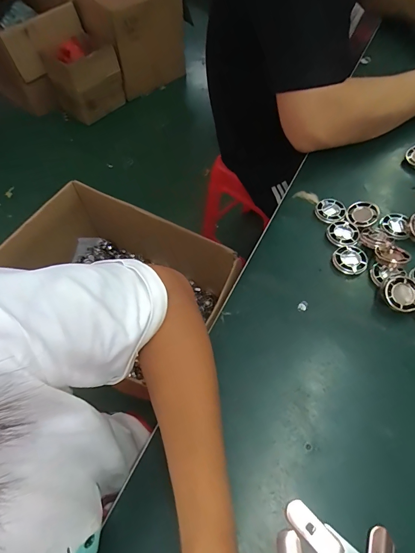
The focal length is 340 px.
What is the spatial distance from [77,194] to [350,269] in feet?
2.807

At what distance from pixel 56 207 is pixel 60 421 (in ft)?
2.985

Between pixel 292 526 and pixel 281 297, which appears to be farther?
pixel 281 297

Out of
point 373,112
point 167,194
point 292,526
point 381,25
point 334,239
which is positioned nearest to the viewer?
point 292,526

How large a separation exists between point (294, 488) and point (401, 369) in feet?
0.544

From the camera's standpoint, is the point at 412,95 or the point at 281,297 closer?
the point at 281,297

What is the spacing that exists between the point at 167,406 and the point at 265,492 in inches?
4.55

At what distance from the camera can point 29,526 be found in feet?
0.657

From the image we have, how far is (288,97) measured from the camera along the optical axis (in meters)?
0.468

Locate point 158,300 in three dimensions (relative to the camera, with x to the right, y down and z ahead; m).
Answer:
(-0.043, 0.021, 0.297)

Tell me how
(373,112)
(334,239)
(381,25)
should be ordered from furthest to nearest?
(381,25) → (373,112) → (334,239)

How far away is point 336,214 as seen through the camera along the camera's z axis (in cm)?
44.4

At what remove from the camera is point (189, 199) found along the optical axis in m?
1.556

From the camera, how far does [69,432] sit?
24.1 centimetres

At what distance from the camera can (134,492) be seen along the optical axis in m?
0.299

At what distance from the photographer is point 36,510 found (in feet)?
0.684

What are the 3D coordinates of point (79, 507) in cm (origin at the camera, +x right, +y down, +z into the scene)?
(-9.6, 17.3, 25.1)

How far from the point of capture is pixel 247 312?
377 mm

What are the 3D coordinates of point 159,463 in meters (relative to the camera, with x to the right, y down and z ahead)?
(-0.044, 0.173, 0.310)

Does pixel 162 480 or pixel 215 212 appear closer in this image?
pixel 162 480

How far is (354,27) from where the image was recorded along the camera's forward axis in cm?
115.8

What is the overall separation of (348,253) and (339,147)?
21.0 cm

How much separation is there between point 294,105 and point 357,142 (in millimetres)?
134
